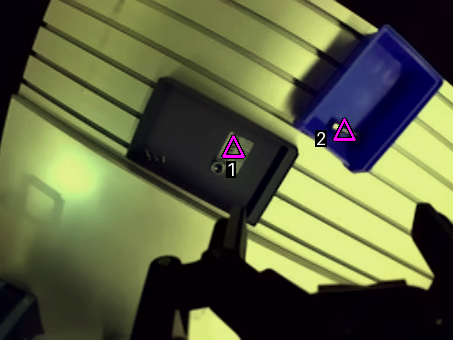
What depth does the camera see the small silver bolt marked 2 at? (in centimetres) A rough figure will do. 46 cm
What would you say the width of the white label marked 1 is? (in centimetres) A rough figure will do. 4 cm
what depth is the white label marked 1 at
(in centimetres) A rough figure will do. 47 cm
